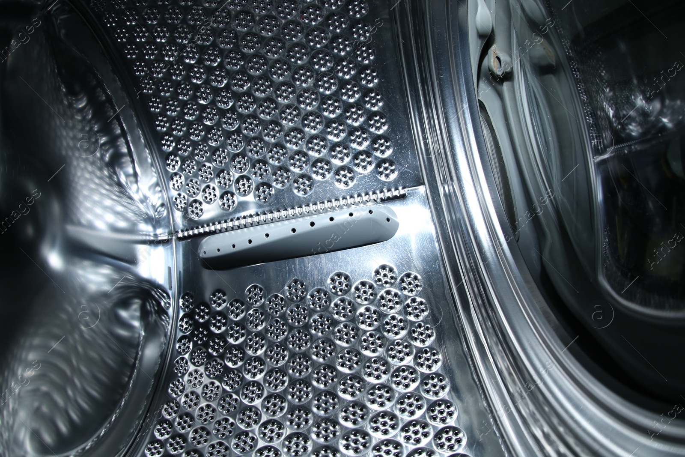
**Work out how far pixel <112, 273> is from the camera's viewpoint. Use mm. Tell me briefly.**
Along the camera's viewing axis, pixel <112, 273> is 551 millimeters out.

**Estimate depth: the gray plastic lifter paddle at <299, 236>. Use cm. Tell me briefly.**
The distance between the lens and the gray plastic lifter paddle at <299, 236> is 56.4 centimeters.

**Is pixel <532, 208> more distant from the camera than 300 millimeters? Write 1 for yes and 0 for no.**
1

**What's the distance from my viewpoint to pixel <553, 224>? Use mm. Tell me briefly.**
Pixel <553, 224> is at a depth of 469 millimeters.

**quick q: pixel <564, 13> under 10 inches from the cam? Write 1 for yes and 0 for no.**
0

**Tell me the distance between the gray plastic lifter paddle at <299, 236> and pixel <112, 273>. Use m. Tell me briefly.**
The straight-line distance between the gray plastic lifter paddle at <299, 236> and pixel <112, 273> is 0.195 meters.

